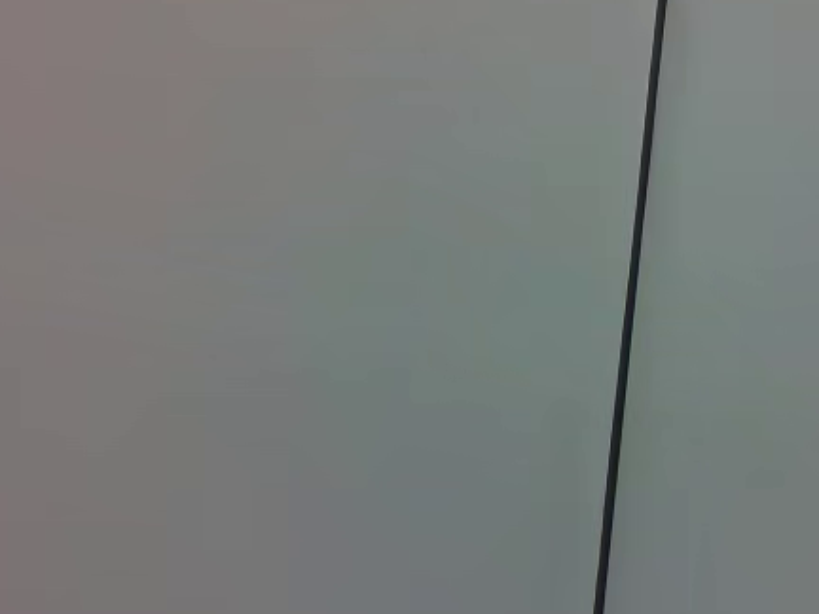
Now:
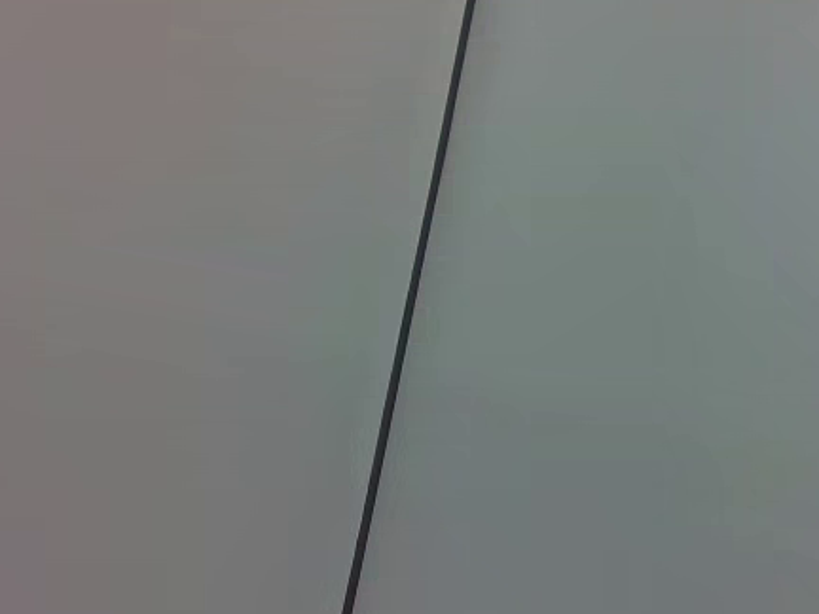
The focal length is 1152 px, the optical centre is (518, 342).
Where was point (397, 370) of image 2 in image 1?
[622, 391]
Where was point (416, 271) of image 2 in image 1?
[632, 284]
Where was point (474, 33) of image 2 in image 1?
[671, 24]
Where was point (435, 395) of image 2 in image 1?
[666, 414]
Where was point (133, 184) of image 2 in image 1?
[339, 219]
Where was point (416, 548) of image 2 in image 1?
[663, 583]
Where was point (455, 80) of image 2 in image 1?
[655, 76]
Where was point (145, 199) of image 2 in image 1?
[352, 234]
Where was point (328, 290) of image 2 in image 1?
[544, 312]
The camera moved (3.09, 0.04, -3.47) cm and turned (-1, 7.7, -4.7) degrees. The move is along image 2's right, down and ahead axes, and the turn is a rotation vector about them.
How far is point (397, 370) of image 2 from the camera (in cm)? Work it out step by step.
In image 1: (622, 391)
Lens distortion: small
Without the rotation = (622, 391) rotated by (1, -7.7, 4.7) degrees = (463, 373)
Shift in x = 463 - 397 = 66 px
Pixels from centre = 463 - 518 = -55 px
Depth = (focal length * move right - pixels from centre * move ahead) / shift = (1152 * 3.09 - (-55) * (-3.47)) / 66 = (3559.68 - 190.85) / 66 = 3368.83 / 66 = 51.0 cm
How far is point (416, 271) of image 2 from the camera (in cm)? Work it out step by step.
In image 1: (632, 284)
Lens distortion: small
Without the rotation = (632, 284) rotated by (1, -7.7, 4.7) degrees = (482, 267)
Shift in x = 482 - 416 = 66 px
Pixels from centre = 482 - 518 = -36 px
Depth = (focal length * move right - pixels from centre * move ahead) / shift = (1152 * 3.09 - (-36) * (-3.47)) / 66 = (3559.68 - 124.92) / 66 = 3434.76 / 66 = 52.0 cm
